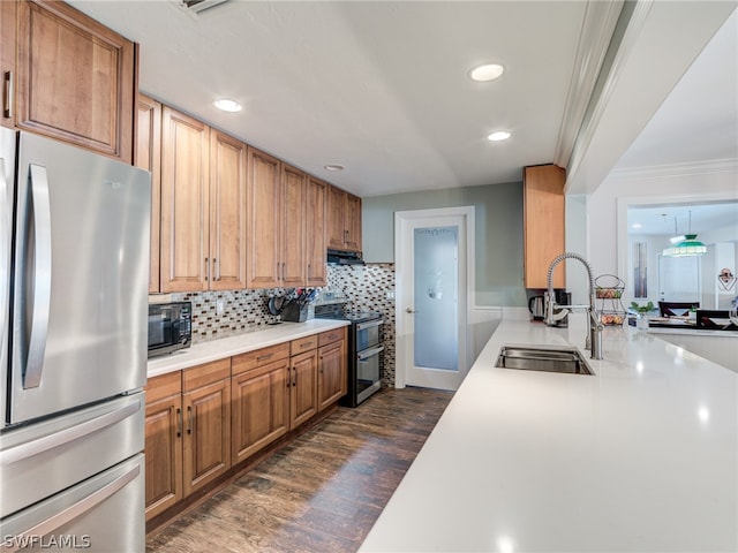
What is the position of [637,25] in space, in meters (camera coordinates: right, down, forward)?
(0.82, -0.77, 1.13)

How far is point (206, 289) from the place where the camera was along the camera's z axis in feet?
7.80

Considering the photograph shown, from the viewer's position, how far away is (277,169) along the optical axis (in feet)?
10.1

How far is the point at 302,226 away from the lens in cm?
342

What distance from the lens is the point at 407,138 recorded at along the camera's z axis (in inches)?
105

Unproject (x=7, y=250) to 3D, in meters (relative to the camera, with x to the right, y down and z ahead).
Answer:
(-1.09, -0.08, 1.12)

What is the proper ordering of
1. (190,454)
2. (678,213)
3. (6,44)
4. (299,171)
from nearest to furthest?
(6,44)
(190,454)
(299,171)
(678,213)

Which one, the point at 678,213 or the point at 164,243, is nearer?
the point at 164,243

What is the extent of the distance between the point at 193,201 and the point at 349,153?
4.16 ft

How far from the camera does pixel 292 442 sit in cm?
298

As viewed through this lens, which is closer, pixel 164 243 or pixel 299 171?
pixel 164 243

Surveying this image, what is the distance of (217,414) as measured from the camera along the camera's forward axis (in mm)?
2229

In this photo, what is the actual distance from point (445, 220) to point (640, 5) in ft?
10.5

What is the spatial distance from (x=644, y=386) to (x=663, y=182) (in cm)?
308

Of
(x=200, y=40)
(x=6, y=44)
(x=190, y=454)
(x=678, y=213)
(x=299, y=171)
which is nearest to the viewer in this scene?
(x=6, y=44)

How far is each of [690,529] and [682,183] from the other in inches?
157

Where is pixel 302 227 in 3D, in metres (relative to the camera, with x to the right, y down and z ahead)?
(-0.61, -0.45, 3.42)

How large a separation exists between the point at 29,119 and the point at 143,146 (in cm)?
75

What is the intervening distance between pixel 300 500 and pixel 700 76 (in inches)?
128

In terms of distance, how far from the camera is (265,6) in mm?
1361

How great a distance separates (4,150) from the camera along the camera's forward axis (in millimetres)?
1120

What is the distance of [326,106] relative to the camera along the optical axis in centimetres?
215

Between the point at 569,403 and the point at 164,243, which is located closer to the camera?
the point at 569,403
